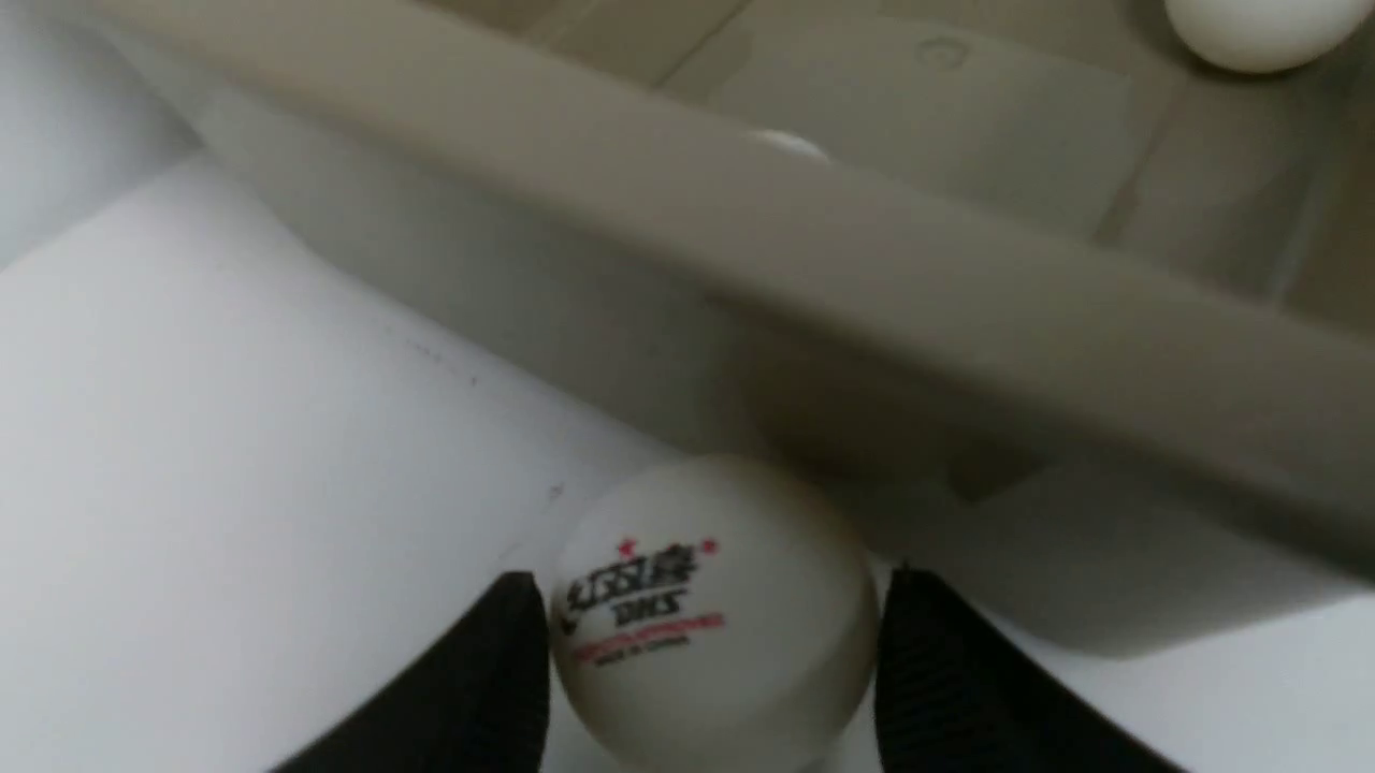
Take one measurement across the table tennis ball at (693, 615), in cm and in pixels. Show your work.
Real size ≈ 3.5 cm
Edges: (551, 615), (877, 615)
Size in pixels = 877 - 551 = 326 px
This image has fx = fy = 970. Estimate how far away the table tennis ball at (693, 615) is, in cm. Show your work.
Depth = focal length * real size / size in pixels = 970 * 3.5 / 326 = 10.4 cm
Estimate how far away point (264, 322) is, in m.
0.177
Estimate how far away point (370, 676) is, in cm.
13.5
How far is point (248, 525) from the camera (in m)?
0.151
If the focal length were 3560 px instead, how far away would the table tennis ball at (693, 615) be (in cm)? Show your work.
Depth = focal length * real size / size in pixels = 3560 * 3.5 / 326 = 38.2 cm
